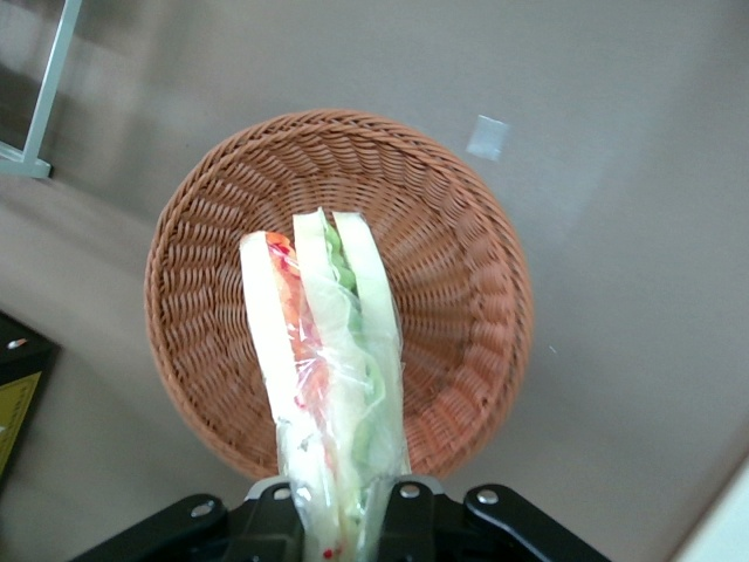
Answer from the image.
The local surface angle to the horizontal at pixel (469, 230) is 66°.
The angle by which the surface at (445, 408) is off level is 59°.
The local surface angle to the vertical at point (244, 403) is 35°.
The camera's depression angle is 79°.
